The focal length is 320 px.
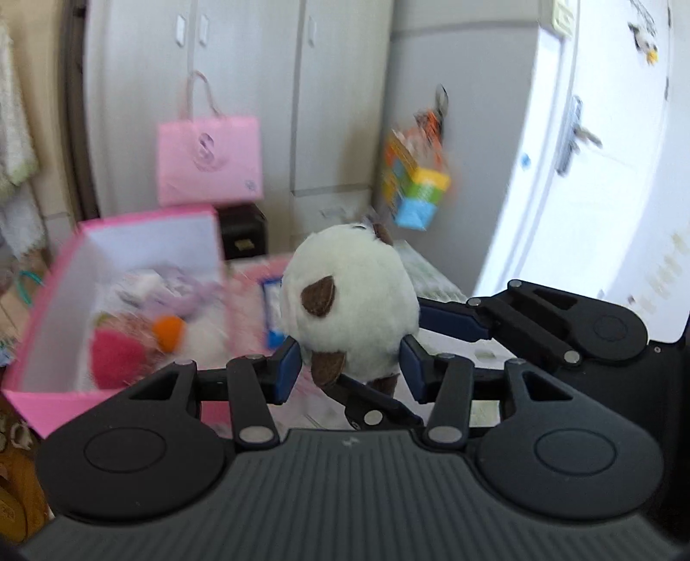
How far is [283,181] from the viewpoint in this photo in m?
1.10

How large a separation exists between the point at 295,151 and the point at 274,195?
173mm

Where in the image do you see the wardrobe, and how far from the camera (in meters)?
[241,86], 0.856 meters

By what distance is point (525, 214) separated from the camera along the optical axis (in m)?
0.74

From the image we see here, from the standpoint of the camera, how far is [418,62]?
90.7 cm

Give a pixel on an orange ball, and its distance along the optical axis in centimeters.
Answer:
(169, 331), 28.7 centimeters

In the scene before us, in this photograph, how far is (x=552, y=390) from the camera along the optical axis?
7.2cm

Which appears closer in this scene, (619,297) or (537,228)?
(537,228)

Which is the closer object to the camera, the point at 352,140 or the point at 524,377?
the point at 524,377

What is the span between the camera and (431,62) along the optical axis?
854 mm

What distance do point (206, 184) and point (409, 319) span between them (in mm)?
853

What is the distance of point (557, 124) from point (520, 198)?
223mm

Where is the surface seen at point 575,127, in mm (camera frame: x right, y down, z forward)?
(590, -361, 623)

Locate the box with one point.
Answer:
(51, 319)

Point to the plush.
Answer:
(349, 302)

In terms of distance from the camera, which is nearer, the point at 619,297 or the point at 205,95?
the point at 205,95

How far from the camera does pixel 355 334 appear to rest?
13.4cm

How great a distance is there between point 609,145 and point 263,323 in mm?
1042

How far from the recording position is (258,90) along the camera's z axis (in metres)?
0.88

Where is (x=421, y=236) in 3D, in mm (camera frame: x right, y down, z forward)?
(242, -99, 1046)

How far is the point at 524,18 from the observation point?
1.609ft
